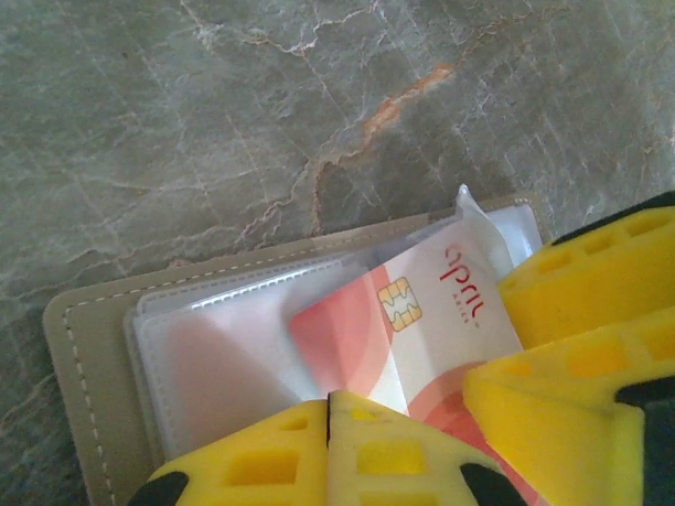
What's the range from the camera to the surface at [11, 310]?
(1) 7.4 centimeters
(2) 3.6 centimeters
1
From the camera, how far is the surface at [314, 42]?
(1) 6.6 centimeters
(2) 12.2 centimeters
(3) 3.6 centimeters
2
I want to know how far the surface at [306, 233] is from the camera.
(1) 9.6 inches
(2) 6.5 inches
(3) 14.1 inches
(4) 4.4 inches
4
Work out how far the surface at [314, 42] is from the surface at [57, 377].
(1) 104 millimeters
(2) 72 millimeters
1
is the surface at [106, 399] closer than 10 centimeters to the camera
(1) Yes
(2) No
1
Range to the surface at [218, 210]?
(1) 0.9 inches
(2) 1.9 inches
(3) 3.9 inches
3
